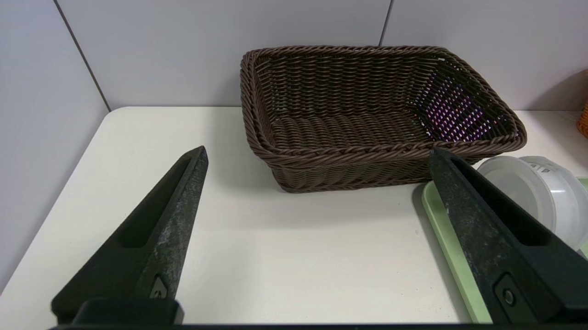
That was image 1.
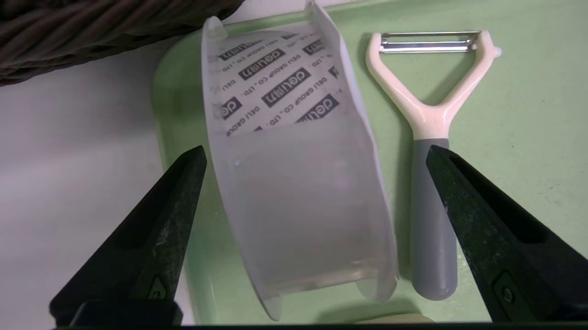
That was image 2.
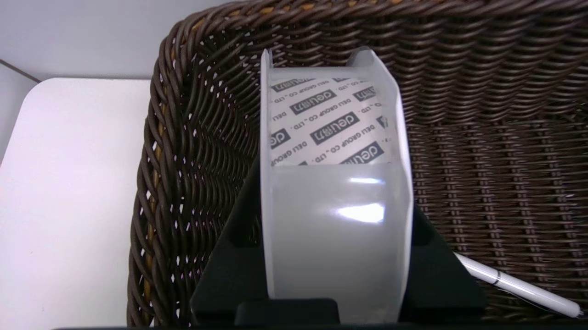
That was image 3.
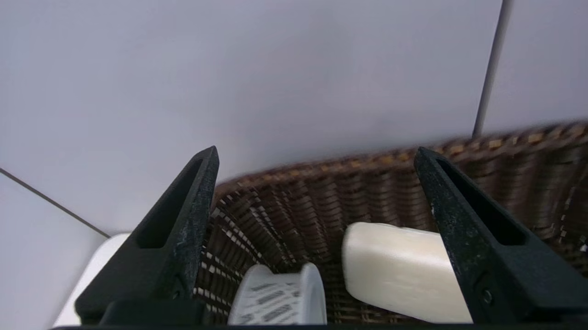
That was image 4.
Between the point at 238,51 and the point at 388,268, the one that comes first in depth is the point at 238,51.
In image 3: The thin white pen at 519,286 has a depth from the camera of 18 centimetres.
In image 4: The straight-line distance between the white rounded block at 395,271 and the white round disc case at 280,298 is 9 centimetres.
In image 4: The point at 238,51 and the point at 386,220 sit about 16 centimetres from each other.
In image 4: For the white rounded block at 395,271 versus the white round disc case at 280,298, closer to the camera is the white round disc case.
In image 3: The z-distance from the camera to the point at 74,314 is 23 centimetres.
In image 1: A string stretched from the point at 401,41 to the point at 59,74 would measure 44 centimetres.
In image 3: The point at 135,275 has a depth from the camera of 12 centimetres.
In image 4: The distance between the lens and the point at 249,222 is 23 centimetres.
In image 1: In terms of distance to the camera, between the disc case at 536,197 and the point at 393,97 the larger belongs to the point at 393,97.
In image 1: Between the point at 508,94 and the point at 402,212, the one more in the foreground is the point at 402,212.
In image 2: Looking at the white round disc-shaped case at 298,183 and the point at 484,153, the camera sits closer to the white round disc-shaped case at 298,183.
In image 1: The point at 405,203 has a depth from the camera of 36 centimetres.
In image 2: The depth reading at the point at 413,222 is 16 centimetres.
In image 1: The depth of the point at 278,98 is 43 centimetres.
